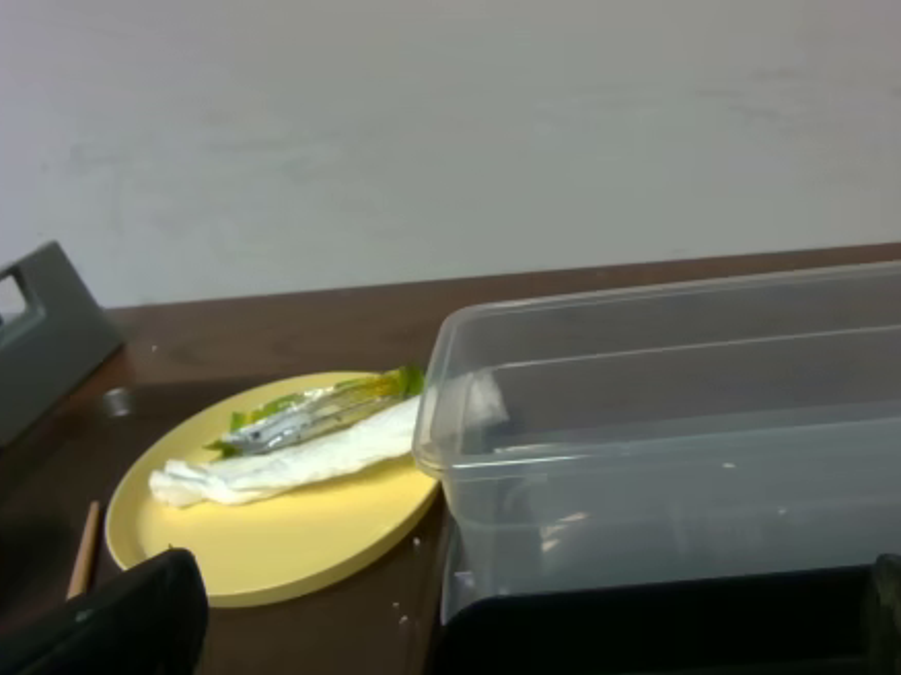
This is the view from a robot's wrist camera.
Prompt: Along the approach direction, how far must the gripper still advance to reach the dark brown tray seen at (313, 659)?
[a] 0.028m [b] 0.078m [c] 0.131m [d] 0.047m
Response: [c] 0.131m

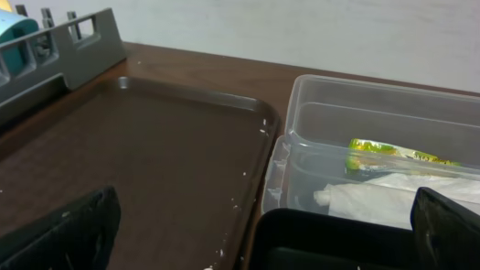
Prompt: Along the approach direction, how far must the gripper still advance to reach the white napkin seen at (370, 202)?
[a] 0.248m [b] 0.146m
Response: [b] 0.146m

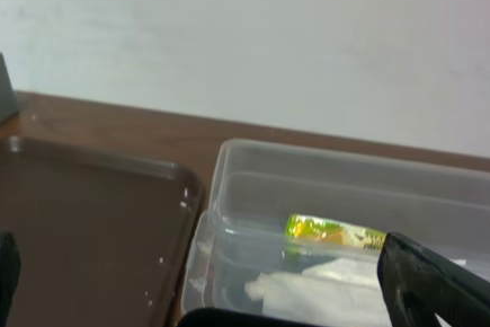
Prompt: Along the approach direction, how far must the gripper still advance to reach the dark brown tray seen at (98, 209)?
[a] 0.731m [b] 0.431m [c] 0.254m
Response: [c] 0.254m

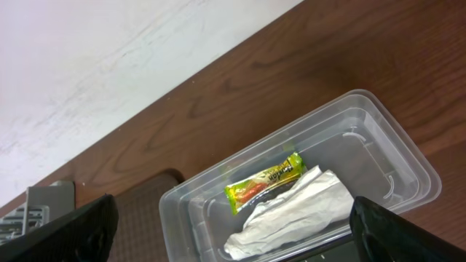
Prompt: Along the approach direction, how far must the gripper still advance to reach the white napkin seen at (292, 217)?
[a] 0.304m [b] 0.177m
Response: [b] 0.177m

